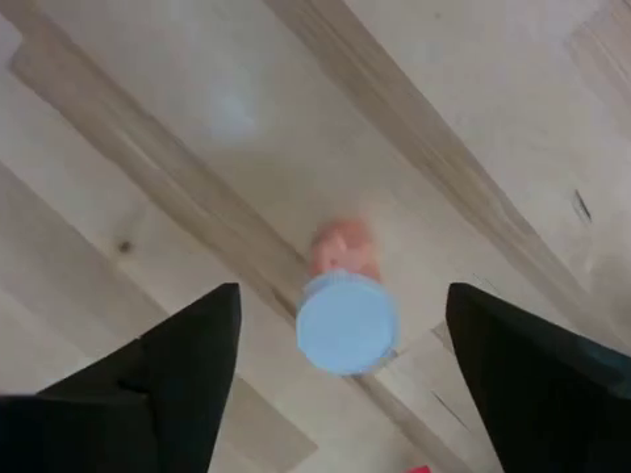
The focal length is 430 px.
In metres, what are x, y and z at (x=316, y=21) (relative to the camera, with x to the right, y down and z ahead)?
(0.000, -0.074, 0.147)

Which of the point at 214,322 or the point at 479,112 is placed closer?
the point at 214,322

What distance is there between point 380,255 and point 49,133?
0.448ft

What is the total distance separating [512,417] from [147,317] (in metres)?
0.149

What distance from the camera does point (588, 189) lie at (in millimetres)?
156

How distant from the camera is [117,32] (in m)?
0.153

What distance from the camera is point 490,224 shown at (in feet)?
0.533

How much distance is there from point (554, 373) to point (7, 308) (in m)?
0.210

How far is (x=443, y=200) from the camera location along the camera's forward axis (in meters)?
0.161

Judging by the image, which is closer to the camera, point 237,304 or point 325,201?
point 237,304

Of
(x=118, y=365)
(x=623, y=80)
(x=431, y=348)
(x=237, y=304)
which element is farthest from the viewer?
(x=431, y=348)

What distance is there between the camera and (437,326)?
17.6 centimetres

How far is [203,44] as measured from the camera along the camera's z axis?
0.498ft

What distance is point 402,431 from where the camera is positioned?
7.51 inches

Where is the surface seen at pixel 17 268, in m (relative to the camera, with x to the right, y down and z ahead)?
(-0.127, 0.014, 0.181)

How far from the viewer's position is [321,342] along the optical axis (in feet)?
0.369

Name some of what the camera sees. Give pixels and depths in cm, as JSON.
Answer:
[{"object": "vial", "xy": [346, 315], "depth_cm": 11.1}]

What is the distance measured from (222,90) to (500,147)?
0.336ft
